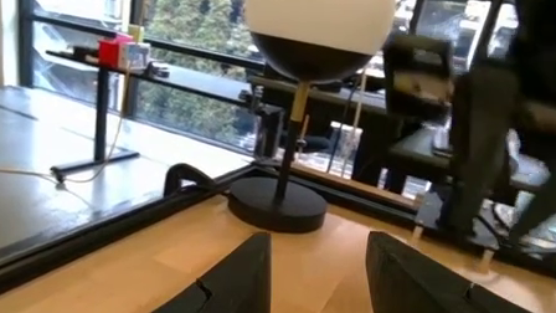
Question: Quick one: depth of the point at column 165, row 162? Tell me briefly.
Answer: 3.10 meters from the camera.

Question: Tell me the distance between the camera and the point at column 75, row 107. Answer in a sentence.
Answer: I'd say 3.99 meters.

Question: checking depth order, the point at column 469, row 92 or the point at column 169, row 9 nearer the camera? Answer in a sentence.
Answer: The point at column 469, row 92 is the nearer one.

